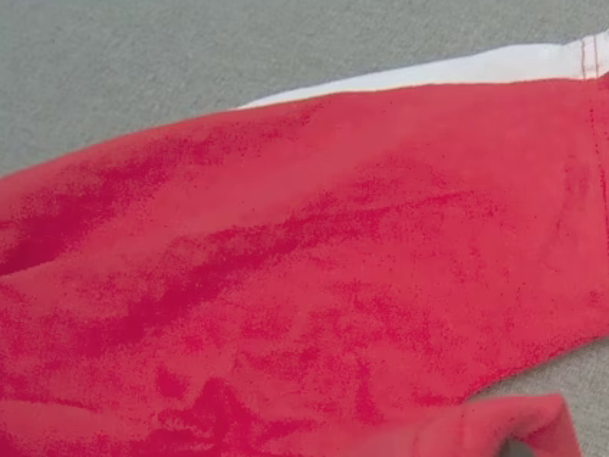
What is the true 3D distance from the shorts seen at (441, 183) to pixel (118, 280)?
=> approximately 129 millimeters
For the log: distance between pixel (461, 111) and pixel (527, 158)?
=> approximately 37 millimeters
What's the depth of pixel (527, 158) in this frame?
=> approximately 277 millimeters
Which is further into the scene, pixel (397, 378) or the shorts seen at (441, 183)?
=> the shorts seen at (441, 183)
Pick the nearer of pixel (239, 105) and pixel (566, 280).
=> pixel (566, 280)
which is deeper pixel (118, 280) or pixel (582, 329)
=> pixel (118, 280)
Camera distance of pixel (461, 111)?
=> approximately 299 millimeters
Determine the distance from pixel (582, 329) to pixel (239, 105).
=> approximately 201 millimeters
